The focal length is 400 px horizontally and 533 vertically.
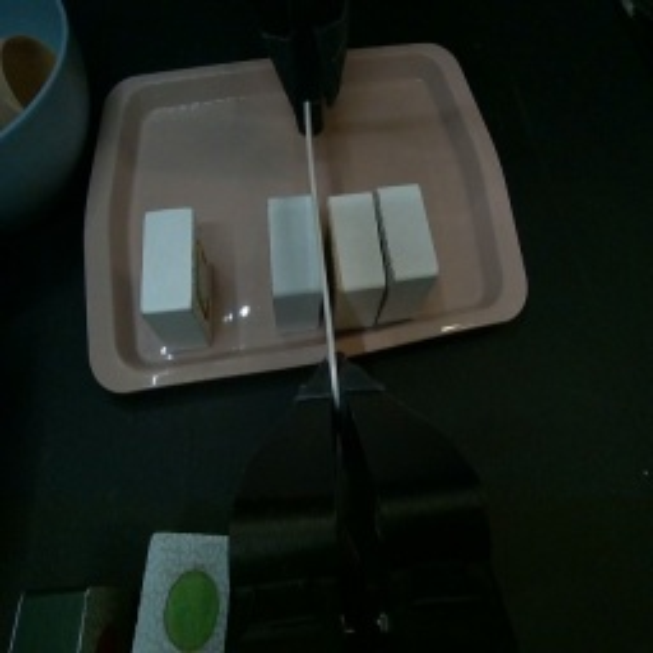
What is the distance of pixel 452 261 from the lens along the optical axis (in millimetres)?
212

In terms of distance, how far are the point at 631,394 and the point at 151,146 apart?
0.274 metres

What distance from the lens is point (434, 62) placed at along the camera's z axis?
24.7cm

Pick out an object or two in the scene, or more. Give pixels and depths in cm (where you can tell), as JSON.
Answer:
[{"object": "sushi roll", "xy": [355, 256], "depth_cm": 16.9}, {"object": "bowl", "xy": [26, 93]}, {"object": "pink tray", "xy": [386, 128], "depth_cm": 23.9}]

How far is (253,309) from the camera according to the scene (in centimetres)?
20.0

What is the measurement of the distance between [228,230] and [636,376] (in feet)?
0.708

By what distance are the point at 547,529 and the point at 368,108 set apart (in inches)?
7.66

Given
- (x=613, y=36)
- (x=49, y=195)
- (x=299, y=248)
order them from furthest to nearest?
1. (x=613, y=36)
2. (x=49, y=195)
3. (x=299, y=248)

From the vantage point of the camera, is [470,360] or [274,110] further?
[274,110]

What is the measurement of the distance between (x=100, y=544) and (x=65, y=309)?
89 millimetres

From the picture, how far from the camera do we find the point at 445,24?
27.3cm

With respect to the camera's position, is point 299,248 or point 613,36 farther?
point 613,36

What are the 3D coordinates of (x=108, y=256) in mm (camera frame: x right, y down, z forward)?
(-109, -27, 198)

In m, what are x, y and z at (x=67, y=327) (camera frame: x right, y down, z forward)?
(-0.128, 0.000, 0.195)

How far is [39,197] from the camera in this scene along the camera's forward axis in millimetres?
199

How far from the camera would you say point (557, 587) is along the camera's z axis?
16.7cm

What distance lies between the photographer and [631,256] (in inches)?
8.64

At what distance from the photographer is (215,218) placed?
0.709ft
